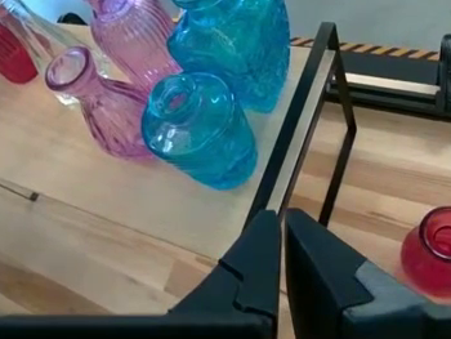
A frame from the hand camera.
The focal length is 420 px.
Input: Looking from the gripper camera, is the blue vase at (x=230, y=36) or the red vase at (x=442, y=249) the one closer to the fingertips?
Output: The blue vase
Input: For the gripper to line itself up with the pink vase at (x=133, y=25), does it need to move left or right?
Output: Left
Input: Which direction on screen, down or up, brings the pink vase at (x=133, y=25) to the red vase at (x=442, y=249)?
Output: Down
